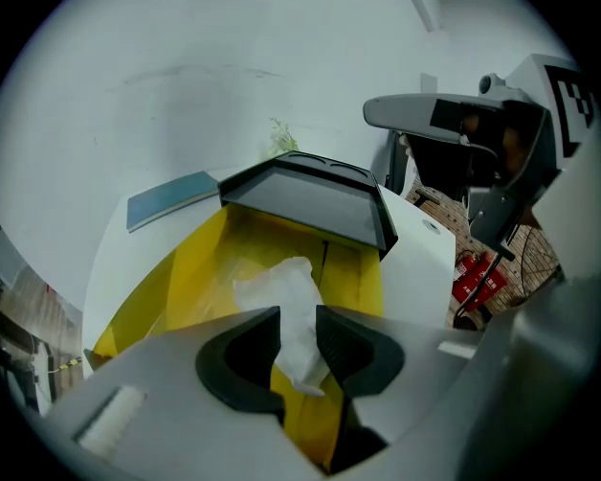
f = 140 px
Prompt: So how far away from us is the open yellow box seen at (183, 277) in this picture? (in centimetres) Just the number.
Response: 13.5

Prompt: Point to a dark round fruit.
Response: can't see any dark round fruit

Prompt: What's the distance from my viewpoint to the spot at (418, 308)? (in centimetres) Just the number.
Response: 15.2

